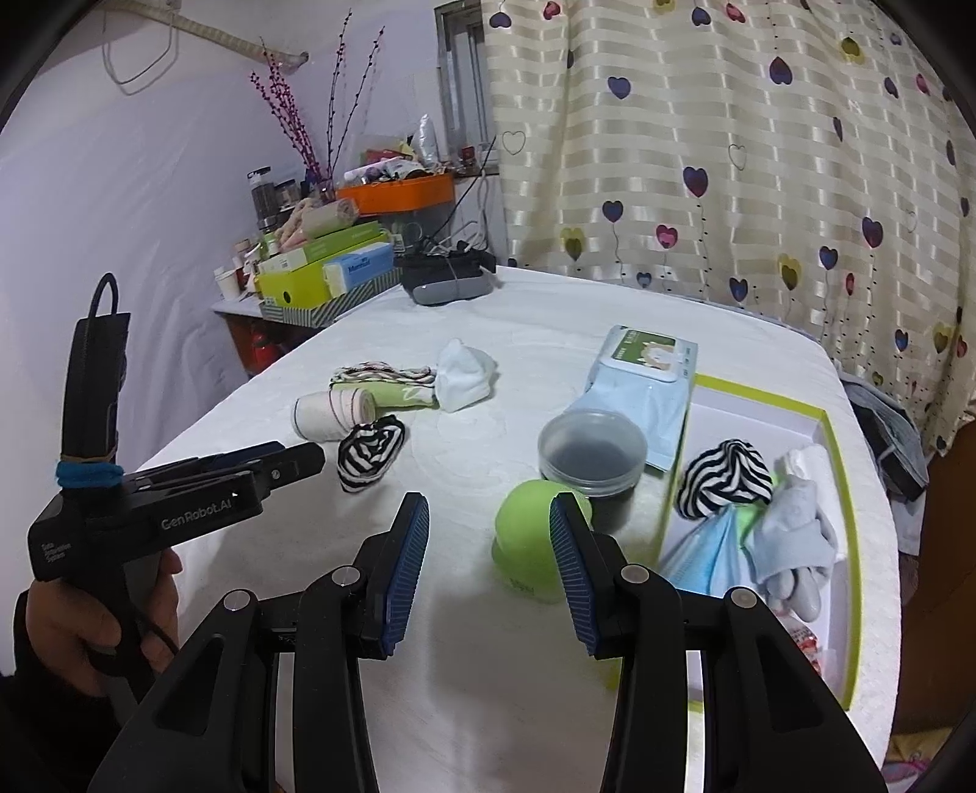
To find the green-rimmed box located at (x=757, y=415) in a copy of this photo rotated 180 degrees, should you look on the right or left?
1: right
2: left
2
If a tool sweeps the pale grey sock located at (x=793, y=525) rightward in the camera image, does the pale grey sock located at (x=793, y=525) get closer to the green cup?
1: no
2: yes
1
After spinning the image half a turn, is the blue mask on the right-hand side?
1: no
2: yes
1
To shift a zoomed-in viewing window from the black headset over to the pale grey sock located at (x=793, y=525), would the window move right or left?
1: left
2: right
2
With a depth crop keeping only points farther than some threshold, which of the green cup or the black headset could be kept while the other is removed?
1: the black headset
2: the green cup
1
